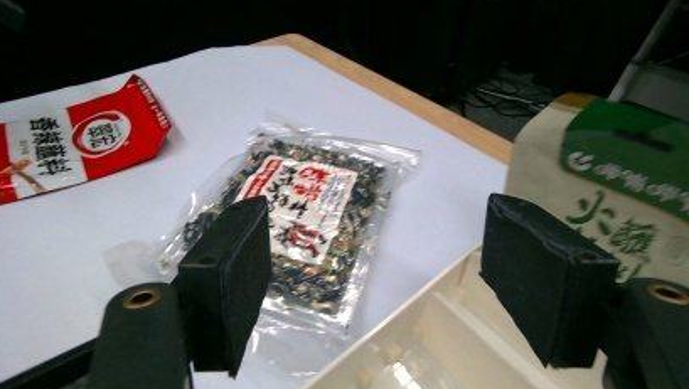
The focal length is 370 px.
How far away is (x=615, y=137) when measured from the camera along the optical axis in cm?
18.5

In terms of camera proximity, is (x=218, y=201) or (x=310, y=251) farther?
(x=218, y=201)

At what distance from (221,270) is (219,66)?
1.882 ft

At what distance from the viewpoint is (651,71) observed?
1307 mm

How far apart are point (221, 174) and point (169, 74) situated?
0.28 m

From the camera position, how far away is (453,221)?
0.35 m

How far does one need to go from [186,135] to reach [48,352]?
0.26m

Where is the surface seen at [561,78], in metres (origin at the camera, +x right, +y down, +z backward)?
(1.143, -0.612, -1.912)

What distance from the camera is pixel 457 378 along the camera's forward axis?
23.9 centimetres

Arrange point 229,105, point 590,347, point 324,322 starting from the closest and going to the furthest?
point 590,347, point 324,322, point 229,105

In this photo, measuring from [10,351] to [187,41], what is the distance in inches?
43.76

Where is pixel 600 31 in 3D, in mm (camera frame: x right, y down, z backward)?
(1187, -758, -1683)

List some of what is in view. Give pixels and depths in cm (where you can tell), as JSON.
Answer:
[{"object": "clear packet", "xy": [300, 201]}, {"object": "red packet", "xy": [64, 143], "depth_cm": 41.1}, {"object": "pouch", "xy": [629, 186], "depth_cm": 18.9}]

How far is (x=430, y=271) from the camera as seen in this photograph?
311mm

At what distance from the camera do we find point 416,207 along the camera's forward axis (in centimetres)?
36.5

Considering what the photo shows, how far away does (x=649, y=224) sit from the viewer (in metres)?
0.19

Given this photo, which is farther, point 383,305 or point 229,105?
point 229,105

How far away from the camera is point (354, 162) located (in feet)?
1.28
